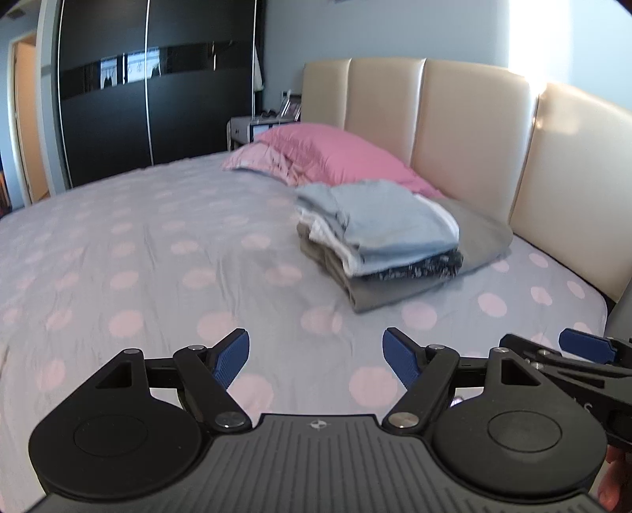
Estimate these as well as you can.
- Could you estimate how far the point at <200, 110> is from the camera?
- 208.4 centimetres
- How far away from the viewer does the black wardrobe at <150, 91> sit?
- 177.2 centimetres
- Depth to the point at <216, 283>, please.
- 57.4 centimetres
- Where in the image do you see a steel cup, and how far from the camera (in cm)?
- Can't see any steel cup
